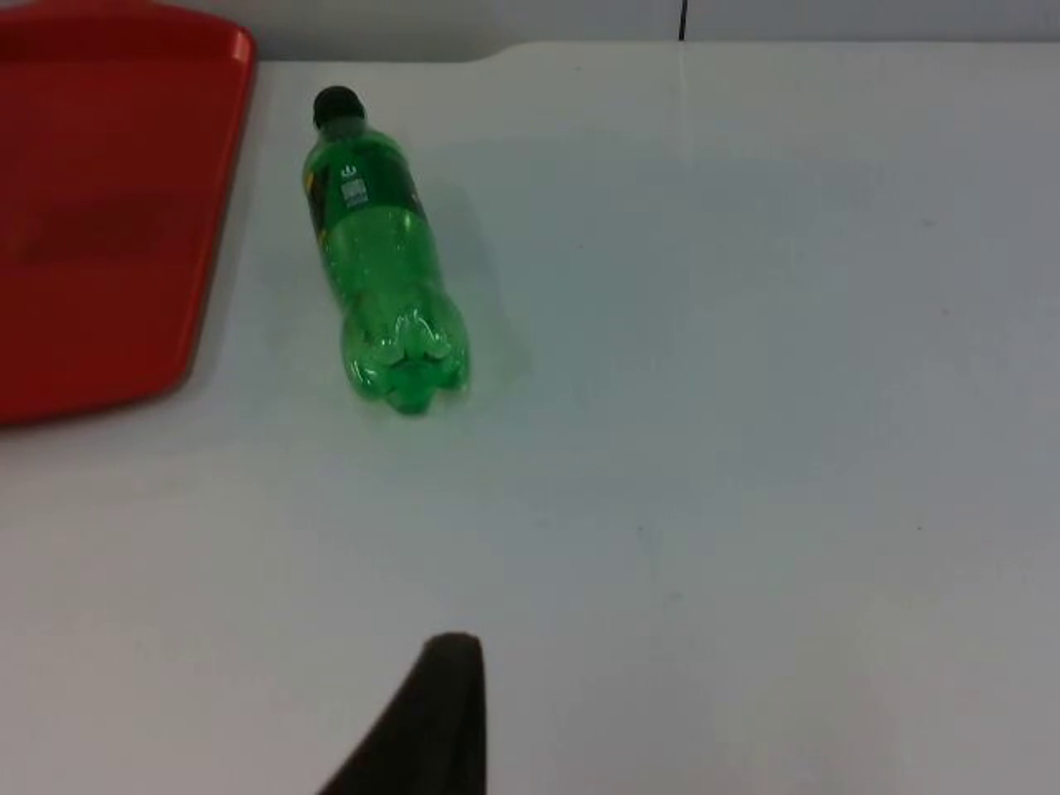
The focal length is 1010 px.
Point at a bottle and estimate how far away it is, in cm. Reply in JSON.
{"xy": [403, 327], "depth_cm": 47.6}
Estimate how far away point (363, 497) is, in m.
0.471
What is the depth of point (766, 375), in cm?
51.8
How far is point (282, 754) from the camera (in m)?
0.394
